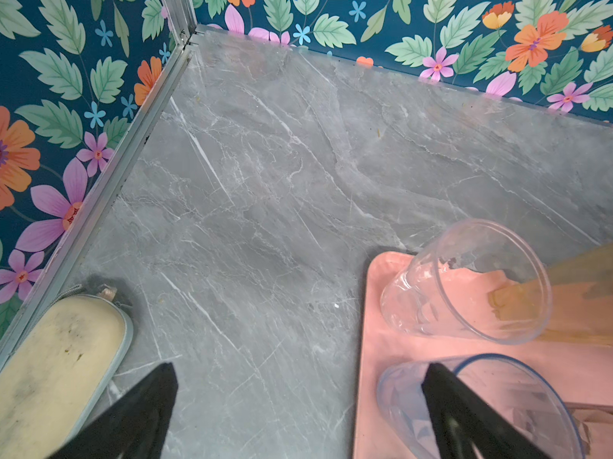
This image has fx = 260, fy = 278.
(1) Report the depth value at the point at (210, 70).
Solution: Roughly 43.1 cm from the viewpoint.
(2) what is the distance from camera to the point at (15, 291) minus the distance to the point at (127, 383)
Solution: The point at (15, 291) sits 4.6 cm further back.
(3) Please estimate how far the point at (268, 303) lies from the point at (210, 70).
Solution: It comes to 37.5 cm.
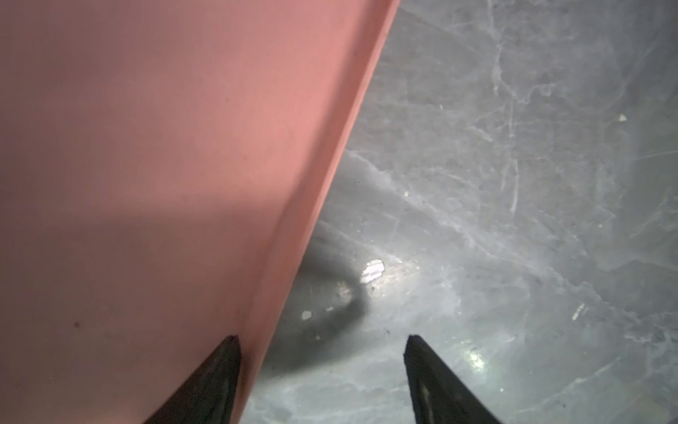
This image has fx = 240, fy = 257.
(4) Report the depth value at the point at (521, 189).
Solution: Roughly 12.5 cm from the viewpoint.
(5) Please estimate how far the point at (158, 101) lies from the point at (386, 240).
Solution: It comes to 10.6 cm.
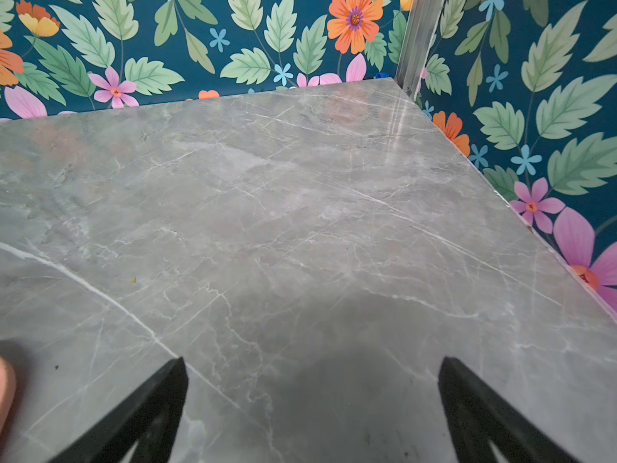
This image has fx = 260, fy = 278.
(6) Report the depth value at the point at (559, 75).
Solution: Roughly 25.6 cm from the viewpoint.
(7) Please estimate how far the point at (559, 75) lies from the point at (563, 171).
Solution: It comes to 8.8 cm.
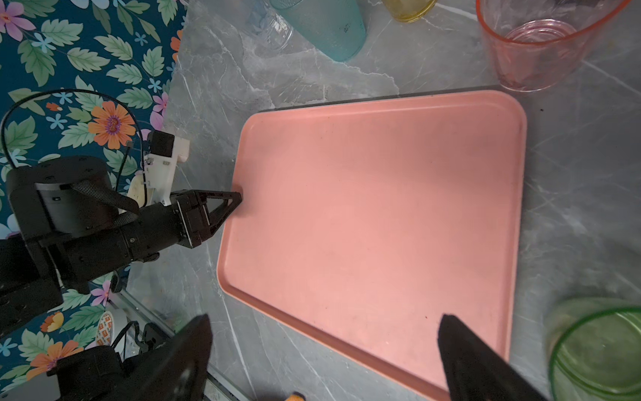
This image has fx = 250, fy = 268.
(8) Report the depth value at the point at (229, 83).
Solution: Roughly 48.0 cm from the viewpoint.
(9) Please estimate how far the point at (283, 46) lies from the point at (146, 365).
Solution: It comes to 44.4 cm.
